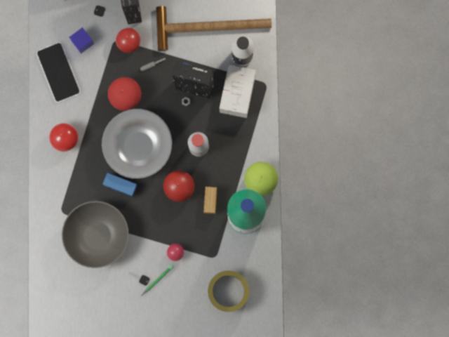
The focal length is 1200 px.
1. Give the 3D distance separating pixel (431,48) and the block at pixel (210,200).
about 4.4 ft
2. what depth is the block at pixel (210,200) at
about 9.6 ft
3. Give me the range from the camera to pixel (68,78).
about 9.8 ft
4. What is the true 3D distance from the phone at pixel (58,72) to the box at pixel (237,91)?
about 1.5 ft
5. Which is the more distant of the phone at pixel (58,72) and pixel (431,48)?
pixel (431,48)
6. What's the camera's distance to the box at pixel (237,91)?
about 9.6 ft
